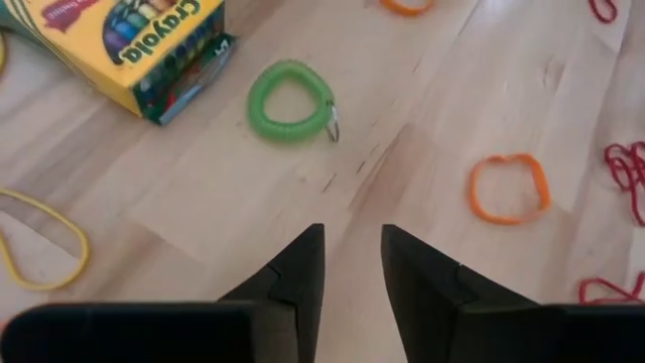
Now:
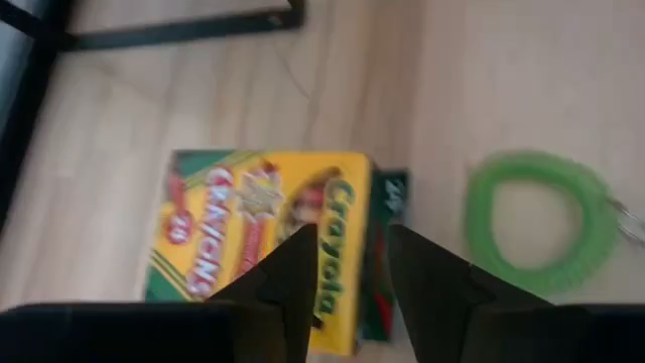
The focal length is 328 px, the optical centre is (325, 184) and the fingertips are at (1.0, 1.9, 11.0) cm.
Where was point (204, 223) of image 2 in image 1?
out of view
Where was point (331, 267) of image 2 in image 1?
[152, 40]
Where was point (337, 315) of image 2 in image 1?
[136, 65]
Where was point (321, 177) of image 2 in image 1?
out of view
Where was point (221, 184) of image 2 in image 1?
out of view
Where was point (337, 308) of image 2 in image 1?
[139, 61]
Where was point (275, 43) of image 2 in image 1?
out of view
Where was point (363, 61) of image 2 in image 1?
out of view
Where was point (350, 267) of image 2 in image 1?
[165, 47]
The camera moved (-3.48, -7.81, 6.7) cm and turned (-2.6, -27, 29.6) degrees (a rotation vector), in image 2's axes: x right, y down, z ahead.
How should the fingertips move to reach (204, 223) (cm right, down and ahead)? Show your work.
Match in image 1: out of view, so can't triangulate
Depth by eye ≈ 13.9 cm
Right of the camera = (x − centre x) × depth / focal length = (204 − 325) × 13.9 / 328 = -5.1 cm
Down from the camera = (y − centre y) × depth / focal length = (223 − 184) × 13.9 / 328 = 1.7 cm
From the fingertips = (right, down, depth) − fingertips = (-5.1, 1.7, 13.9) − (1.0, 1.9, 11.0) = (-6.1, -0.2, 2.9) cm
If I closed now, would that point be between the fingertips? no
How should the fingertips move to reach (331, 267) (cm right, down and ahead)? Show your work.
Match in image 1: (152, 40)
Lens distortion: small
With the camera's turn undone = (152, 40) rotated by (2.6, 27, -29.6) degrees = (270, 100)
Shift in y = 100 − 267 = -167 px
Pixels from centre = 100 − 184 = -84 px
Depth = (focal length × move down − pixels from centre × move ahead) / shift = (328 × (-7.81) − (-84) × 6.7) / (-167) = (-2561.68 − (-562.8)) / (-167) = -1998.88 / (-167) = 12.0 cm
Right of the camera = (x − centre x) × depth / focal length = (331 − 325) × 12.0 / 328 = 0.2 cm
Down from the camera = (y − centre y) × depth / focal length = (267 − 184) × 12.0 / 328 = 3.0 cm
From the fingertips = (right, down, depth) − fingertips = (0.2, 3.0, 12.0) − (1.0, 1.9, 11.0) = (-0.8, 1.1, 1.0) cm
If I closed now, would that point be between the fingertips? maybe
